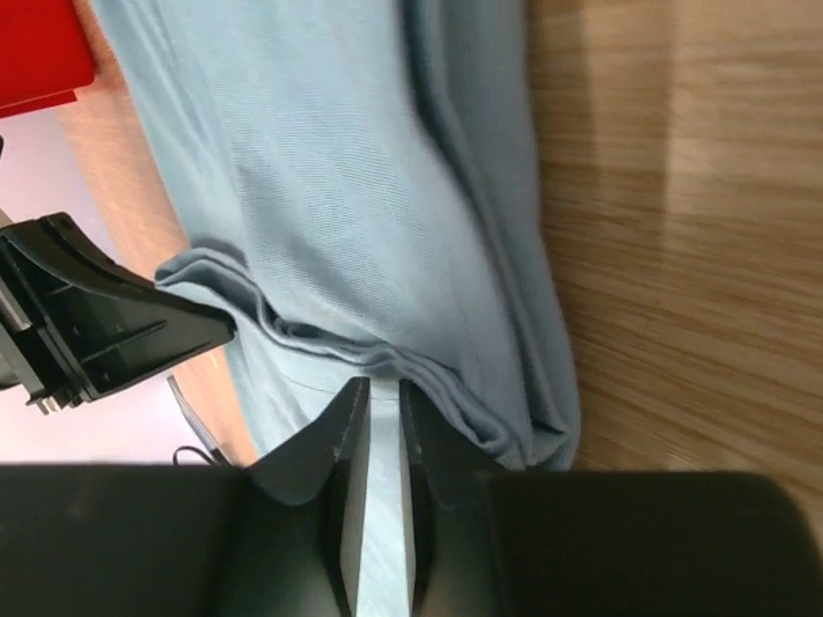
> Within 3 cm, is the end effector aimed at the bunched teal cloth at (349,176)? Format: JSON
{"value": false}
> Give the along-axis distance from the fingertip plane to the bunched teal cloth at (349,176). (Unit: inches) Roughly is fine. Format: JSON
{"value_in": 1}
